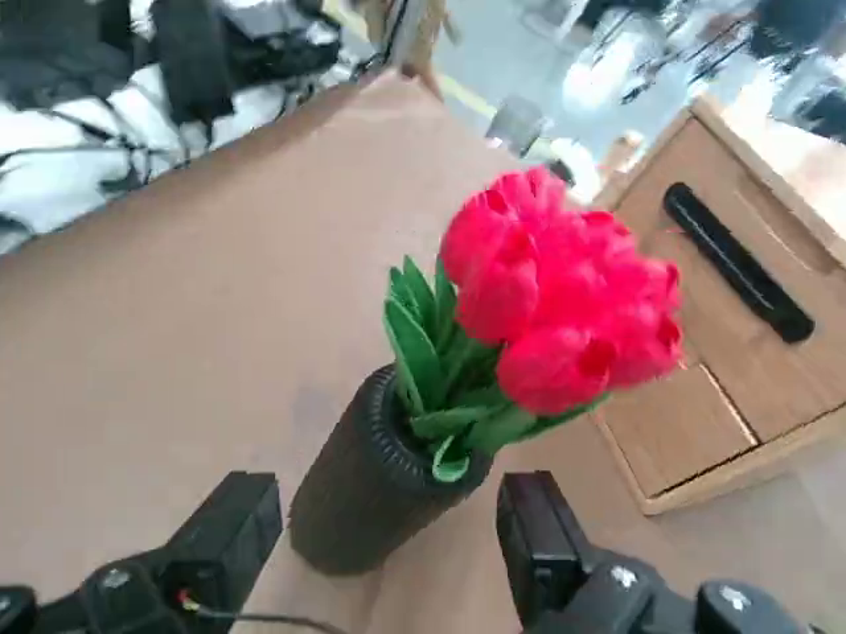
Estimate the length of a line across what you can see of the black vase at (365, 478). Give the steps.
Physical span ≈ 8.2 cm
Opposite edges: (326, 442), (419, 529)
Span in the image = √((419 − 326)² + (529 − 442)²) = 127 px
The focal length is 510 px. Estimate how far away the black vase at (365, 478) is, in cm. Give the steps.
Distance from the camera = focal length × physical span ÷ span in the image = 510 × 8.2 ÷ 127 = 32.9 cm
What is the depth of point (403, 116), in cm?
90.1
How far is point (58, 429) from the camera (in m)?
0.400
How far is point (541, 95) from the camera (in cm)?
331.2
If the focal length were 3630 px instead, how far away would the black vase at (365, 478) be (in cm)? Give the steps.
Distance from the camera = focal length × physical span ÷ span in the image = 3630 × 8.2 ÷ 127 = 234.4 cm
